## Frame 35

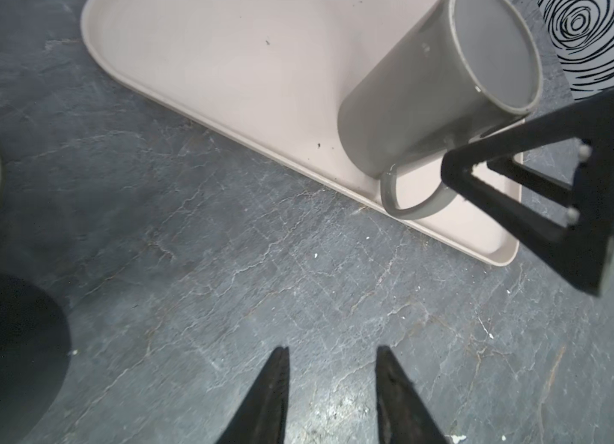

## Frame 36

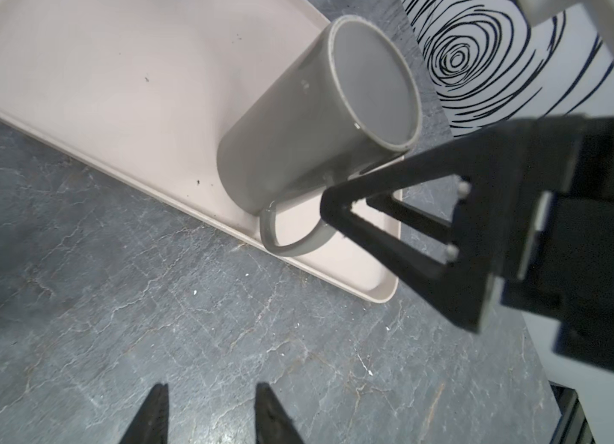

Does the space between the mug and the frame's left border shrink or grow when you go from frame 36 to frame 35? grow
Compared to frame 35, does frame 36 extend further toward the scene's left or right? right
